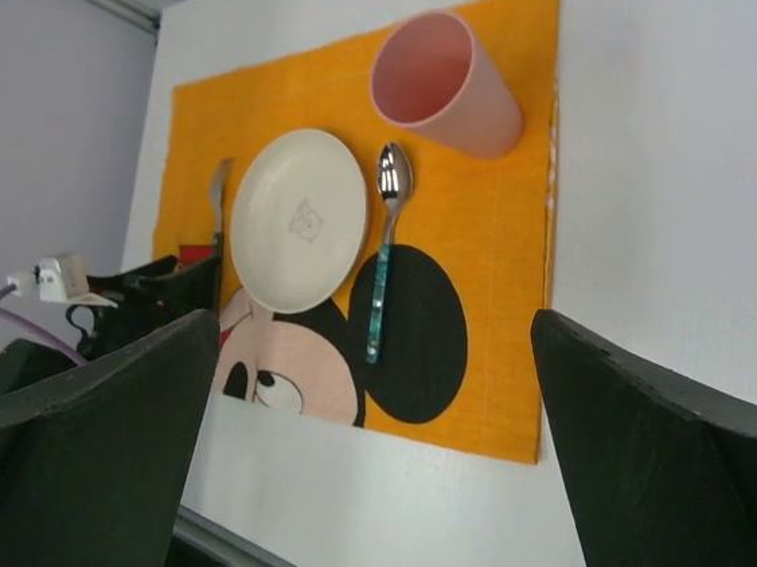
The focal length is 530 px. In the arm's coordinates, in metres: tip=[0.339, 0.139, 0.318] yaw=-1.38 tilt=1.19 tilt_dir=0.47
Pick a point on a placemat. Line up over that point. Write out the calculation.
Placemat: pixel (495, 231)
Going straight down, the gripper lands at: (605, 351)
Offset right in the picture ≈ -0.081 m
Offset up in the picture ≈ 0.103 m
Picture right, in the arm's axes = (cos(yaw), sin(yaw)) = (cos(-1.38), sin(-1.38)) = (0.190, -0.982)
Picture up, in the arm's axes = (-sin(yaw), cos(yaw)) = (0.982, 0.190)
Move = offset right × picture right + offset up × picture up = -0.081 × (0.190, -0.982) + 0.103 × (0.982, 0.190) = (0.086, 0.099) m
Target = tip + move = (0.339, 0.139) + (0.086, 0.099) = (0.425, 0.238) m
Distance to move = √(0.086² + 0.099²) = 0.131 m
Lined up already (within 0.02 m)? 0.131 ≥ 0.02, so no
